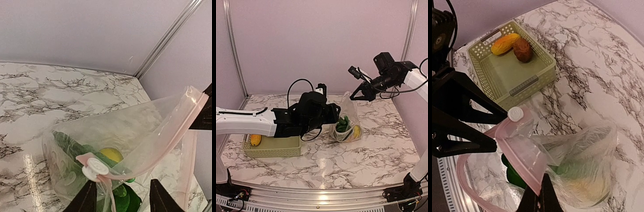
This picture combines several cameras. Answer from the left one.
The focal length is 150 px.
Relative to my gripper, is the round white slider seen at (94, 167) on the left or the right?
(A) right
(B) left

(B) left

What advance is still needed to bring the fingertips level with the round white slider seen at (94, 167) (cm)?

0.6 centimeters.

